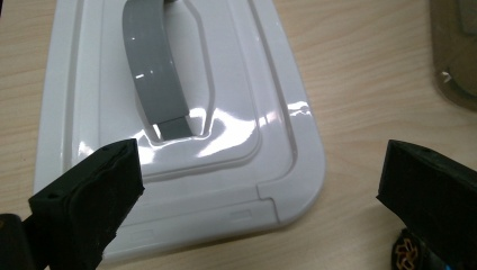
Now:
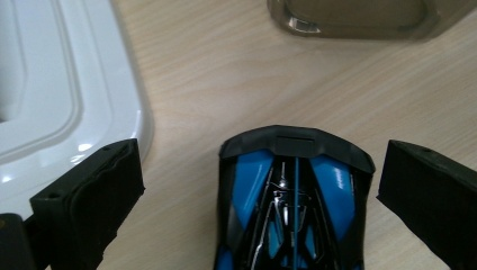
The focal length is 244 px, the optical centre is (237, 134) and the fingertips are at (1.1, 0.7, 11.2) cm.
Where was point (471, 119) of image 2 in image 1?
out of view
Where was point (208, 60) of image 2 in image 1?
[373, 113]
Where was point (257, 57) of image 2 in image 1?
[420, 121]
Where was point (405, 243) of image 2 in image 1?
out of view
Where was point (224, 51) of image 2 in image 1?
[387, 107]
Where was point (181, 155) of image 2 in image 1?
[349, 203]
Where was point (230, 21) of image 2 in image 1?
[392, 79]
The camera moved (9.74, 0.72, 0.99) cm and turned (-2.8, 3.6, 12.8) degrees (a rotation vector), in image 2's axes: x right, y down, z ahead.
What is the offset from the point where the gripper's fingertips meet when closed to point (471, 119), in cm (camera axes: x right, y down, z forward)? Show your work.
Match in image 1: out of view, so can't triangulate
Estimated depth ~ 15.1 cm
Right of the camera ~ 14.7 cm
Down from the camera ~ -0.9 cm
Offset = (right, down, depth) - fingertips = (14.7, -0.9, 15.1) - (1.1, 0.7, 11.2) = (13.6, -1.6, 3.9) cm
Would closing now pinch that exact spot? no
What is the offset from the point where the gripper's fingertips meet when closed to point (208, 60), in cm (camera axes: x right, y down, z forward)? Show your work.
Match in image 1: (373, 113)
Lens distortion: small
Corrected for the turn = (373, 113) rotated by (2.8, -3.6, -12.8) degrees = (346, 75)
Parallax in x = 346 - 208 = 138 px
Pixels from centre = 346 - 237 = 109 px
Depth = (focal length * move right - pixels from centre * move ahead) / parallax = (244 * 9.74 - 109 * 0.99) / 138 = (2376.56 - 107.91) / 138 = 2268.65 / 138 = 16.4 cm
Right of the camera = (x - centre x) * depth / focal length = (208 - 237) * 16.4 / 244 = -1.9 cm
Down from the camera = (y - centre y) * depth / focal length = (60 - 134) * 16.4 / 244 = -5.0 cm
Offset = (right, down, depth) - fingertips = (-1.9, -5.0, 16.4) - (1.1, 0.7, 11.2) = (-3.0, -5.7, 5.2) cm
Would closing now pinch that exact spot? no
